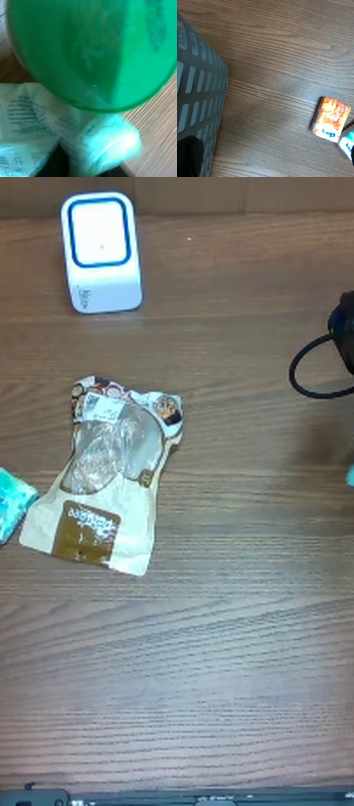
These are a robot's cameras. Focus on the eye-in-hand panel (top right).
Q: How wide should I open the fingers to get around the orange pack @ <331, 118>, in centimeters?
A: 5.6 cm
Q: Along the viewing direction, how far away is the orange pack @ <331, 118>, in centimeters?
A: 30.4 cm
